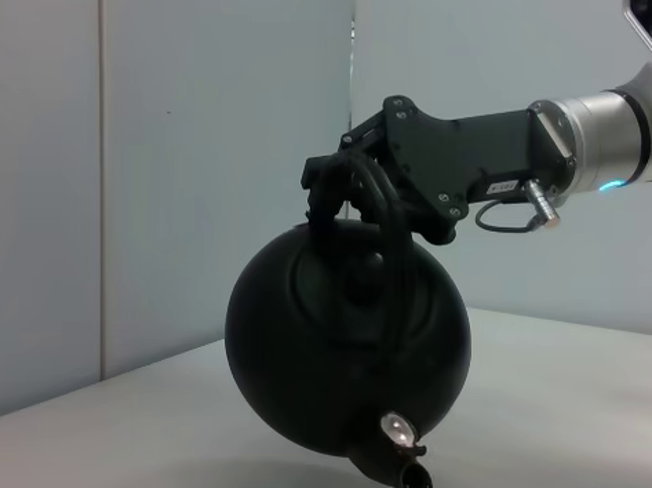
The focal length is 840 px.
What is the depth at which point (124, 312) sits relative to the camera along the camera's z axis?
0.673 metres

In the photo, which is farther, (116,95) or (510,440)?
(116,95)

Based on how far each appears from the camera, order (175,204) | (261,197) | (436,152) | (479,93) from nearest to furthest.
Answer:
(436,152) → (175,204) → (261,197) → (479,93)

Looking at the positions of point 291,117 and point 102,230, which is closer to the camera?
point 102,230

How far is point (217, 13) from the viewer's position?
735 mm

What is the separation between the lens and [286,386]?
38.7 centimetres

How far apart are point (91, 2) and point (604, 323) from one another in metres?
0.594

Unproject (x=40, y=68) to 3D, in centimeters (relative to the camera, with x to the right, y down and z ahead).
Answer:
(-19.8, -12.2, 57.2)

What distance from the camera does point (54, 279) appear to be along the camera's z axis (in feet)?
1.983

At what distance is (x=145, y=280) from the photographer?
0.690 m

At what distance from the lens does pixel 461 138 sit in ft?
1.438

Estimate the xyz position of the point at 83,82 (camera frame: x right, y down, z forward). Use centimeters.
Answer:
(-17.8, -11.9, 60.7)

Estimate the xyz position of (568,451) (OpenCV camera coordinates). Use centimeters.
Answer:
(15.1, 12.9, 54.5)

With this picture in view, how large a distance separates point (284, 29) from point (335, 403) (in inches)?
21.13

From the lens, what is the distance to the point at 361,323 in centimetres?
38.6

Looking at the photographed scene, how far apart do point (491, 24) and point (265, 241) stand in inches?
13.04

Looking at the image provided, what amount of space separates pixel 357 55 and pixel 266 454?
0.564 meters

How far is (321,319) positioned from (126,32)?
1.168ft

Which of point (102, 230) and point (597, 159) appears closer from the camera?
point (597, 159)

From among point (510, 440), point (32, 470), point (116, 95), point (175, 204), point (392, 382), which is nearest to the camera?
point (392, 382)

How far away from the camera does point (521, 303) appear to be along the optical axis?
3.025 ft

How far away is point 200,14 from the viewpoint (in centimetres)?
71.6

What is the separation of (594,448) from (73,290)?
1.235 feet
